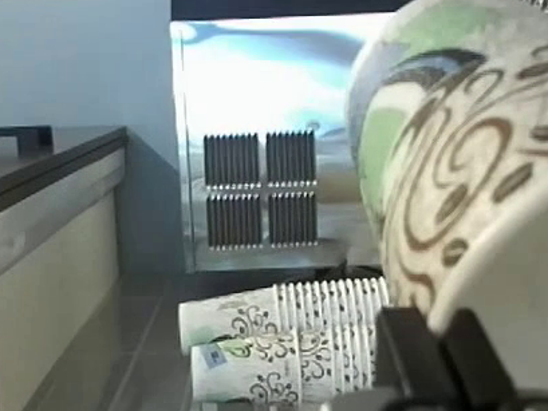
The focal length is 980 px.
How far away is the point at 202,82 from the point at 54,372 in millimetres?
630

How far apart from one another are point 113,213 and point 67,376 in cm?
75.2

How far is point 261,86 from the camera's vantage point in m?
1.93

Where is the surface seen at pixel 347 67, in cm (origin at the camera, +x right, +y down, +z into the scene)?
(14.1, -26.4, 190.8)

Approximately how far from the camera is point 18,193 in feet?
4.43

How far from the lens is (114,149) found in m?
2.23

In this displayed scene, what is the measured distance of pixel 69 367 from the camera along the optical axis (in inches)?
68.20

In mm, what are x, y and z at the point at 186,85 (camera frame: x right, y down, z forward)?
(-171, -234, 1931)

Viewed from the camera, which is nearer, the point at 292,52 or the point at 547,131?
the point at 547,131

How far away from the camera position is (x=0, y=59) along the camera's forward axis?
233.2 cm

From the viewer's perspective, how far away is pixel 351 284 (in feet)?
4.04

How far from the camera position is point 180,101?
1940 millimetres

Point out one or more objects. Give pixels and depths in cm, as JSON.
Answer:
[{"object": "coffee cup", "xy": [531, 114], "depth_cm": 17.2}]

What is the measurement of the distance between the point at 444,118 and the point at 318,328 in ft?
3.14

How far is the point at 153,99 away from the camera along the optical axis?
2.36 metres

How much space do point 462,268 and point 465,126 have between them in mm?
36
